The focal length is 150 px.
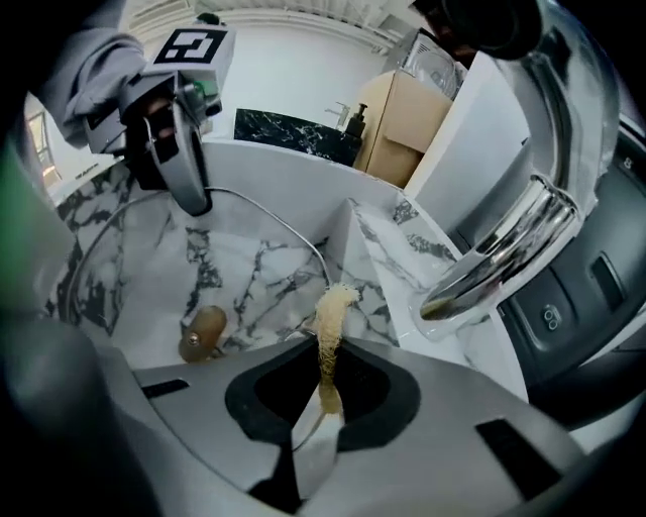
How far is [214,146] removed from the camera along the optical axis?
0.153 m

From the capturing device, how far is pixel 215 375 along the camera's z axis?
0.150 feet

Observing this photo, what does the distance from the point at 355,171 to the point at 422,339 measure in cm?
23.7

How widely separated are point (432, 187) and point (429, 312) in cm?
58.8

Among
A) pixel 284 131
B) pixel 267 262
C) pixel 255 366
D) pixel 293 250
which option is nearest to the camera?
pixel 255 366

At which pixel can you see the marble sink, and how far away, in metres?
[404,242], 0.196 metres

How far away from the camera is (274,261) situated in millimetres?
269

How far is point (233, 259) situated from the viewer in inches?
9.42

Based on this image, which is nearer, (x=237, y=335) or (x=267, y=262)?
(x=237, y=335)

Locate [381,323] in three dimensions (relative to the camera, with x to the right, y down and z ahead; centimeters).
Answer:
(4.6, 5.3, 11.8)

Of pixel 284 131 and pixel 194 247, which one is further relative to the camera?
pixel 284 131

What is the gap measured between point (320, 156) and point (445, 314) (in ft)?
2.253

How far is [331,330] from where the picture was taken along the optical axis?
94mm

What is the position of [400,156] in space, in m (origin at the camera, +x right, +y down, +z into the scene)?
(0.299, -0.422, 0.506)

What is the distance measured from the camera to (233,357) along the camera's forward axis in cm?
6.2

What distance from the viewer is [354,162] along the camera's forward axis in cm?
63.5

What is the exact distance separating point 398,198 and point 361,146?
0.514m

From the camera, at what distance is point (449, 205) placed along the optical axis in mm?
533
